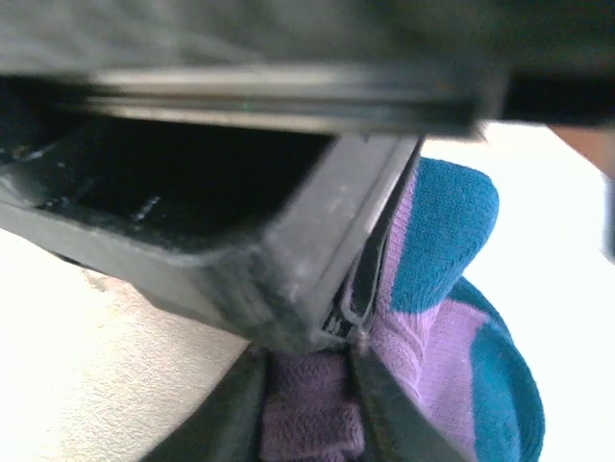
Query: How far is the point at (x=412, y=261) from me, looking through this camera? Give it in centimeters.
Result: 10.2 cm
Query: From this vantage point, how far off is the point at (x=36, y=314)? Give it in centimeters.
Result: 9.6 cm
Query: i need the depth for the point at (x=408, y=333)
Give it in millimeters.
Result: 102 mm
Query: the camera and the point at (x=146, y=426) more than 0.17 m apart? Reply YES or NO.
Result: NO
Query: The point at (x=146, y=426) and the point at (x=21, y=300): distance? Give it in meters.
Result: 0.045 m
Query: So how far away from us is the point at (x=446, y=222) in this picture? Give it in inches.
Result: 3.9 in
